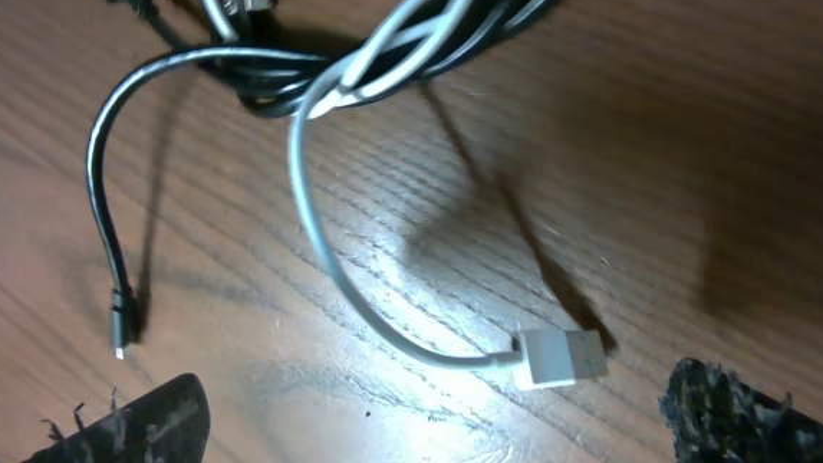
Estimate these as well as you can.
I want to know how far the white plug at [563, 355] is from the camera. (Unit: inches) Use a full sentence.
Along the camera's viewing axis, the white plug at [563, 355] is 4.6 inches out.

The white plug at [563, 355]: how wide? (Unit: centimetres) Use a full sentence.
Side to side, the width of the white plug at [563, 355] is about 1.4 centimetres.

